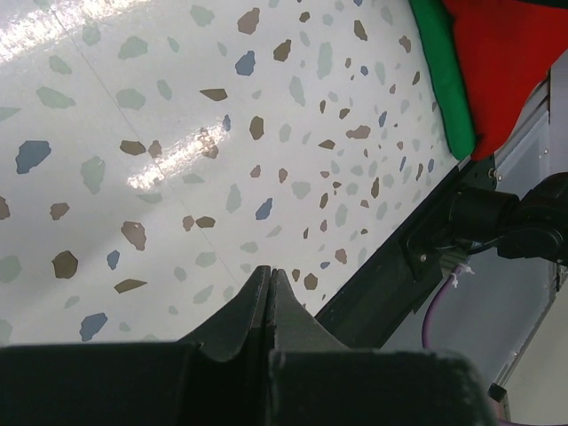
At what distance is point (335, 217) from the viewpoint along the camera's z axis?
1.029 ft

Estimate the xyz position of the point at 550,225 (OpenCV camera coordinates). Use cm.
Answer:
(23.8, 0.9, 31.3)

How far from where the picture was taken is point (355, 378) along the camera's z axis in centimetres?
3.1

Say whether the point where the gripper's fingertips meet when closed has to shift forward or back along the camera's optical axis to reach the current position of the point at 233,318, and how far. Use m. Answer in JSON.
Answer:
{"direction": "back", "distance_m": 0.059}

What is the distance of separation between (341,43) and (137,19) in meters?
0.15

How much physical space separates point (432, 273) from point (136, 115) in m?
0.38

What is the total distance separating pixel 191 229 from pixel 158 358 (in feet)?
0.67

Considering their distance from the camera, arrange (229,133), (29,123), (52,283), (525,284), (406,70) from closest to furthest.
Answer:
(29,123)
(52,283)
(229,133)
(406,70)
(525,284)

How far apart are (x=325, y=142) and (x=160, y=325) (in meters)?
0.19

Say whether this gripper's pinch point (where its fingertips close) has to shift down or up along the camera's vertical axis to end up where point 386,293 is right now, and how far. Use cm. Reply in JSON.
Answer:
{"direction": "down", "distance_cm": 6.2}

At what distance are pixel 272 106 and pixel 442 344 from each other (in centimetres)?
43.5

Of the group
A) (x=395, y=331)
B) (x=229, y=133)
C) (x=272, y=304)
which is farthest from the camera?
(x=395, y=331)

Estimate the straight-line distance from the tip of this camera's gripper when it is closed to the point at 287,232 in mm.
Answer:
136

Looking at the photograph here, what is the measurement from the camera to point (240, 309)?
0.10 metres

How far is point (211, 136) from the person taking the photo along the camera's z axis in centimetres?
22.5

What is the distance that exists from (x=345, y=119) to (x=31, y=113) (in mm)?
218

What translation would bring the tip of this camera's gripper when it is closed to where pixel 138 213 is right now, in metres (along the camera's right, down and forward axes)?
(-0.083, -0.026, 0.060)

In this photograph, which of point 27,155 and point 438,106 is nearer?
point 27,155

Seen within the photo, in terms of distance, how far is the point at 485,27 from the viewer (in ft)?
0.99

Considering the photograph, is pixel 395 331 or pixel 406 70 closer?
pixel 406 70

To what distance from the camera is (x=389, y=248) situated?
14.64 inches

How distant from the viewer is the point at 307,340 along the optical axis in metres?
0.07

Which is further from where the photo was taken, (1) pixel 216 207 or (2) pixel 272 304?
(1) pixel 216 207

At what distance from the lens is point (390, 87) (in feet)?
1.05

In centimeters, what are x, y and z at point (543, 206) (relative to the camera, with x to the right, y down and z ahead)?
(23.6, -0.9, 31.8)

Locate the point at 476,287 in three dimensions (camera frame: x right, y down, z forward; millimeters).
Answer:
(288, 111, 530)

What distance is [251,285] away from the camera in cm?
11.7
